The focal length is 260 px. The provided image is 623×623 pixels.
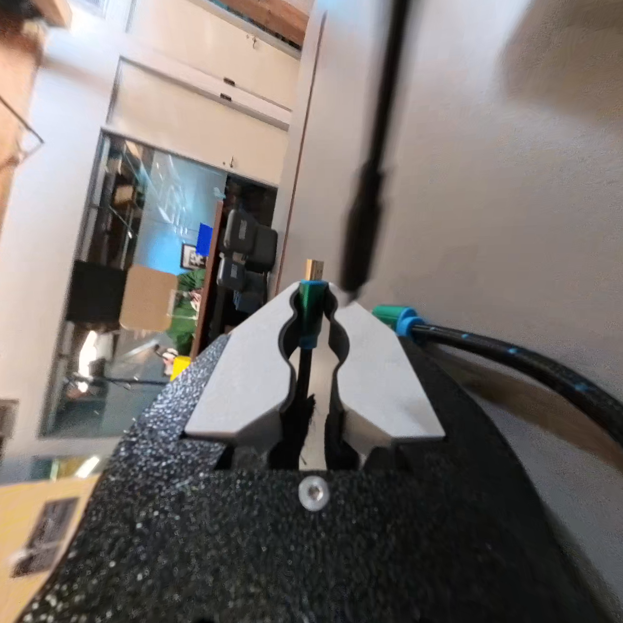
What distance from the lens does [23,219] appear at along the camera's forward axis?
9.587ft

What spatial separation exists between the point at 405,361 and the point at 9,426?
177.46 inches

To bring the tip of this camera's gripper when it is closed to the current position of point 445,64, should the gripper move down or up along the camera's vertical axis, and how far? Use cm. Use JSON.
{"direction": "up", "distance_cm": 11.1}

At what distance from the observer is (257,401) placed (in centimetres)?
7.1

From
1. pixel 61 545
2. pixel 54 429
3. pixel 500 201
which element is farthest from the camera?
pixel 54 429

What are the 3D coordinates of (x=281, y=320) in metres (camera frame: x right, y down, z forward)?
(-0.012, 0.004, 0.103)

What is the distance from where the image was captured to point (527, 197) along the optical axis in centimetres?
8.5

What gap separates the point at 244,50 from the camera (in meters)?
3.837

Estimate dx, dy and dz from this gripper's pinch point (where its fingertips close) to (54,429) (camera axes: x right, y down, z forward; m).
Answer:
(-3.078, 1.425, 2.972)

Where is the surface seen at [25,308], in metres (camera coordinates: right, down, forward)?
(-3.205, -0.035, 2.929)

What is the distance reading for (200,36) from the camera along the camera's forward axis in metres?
3.616

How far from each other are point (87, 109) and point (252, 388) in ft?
15.560

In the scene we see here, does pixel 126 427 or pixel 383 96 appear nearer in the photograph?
pixel 383 96

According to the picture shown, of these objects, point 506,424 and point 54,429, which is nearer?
point 506,424

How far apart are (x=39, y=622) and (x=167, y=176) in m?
4.365

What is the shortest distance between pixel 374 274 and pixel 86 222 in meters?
4.252

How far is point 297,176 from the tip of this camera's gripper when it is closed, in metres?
0.331

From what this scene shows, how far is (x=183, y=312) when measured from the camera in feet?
5.482

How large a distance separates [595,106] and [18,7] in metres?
5.027

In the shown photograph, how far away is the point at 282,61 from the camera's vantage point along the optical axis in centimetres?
404.2

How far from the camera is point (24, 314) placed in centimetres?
292.9

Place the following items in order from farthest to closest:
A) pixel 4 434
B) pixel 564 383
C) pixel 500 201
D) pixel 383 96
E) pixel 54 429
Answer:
pixel 54 429, pixel 4 434, pixel 383 96, pixel 500 201, pixel 564 383

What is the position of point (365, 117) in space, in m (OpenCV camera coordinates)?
(0.044, -0.159, 0.214)

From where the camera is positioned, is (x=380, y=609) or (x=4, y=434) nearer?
(x=380, y=609)

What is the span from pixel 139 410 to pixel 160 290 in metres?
2.788

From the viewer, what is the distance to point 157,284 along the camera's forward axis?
145.8cm

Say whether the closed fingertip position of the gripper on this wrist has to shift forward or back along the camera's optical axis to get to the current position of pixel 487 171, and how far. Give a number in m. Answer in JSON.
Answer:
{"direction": "back", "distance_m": 0.052}
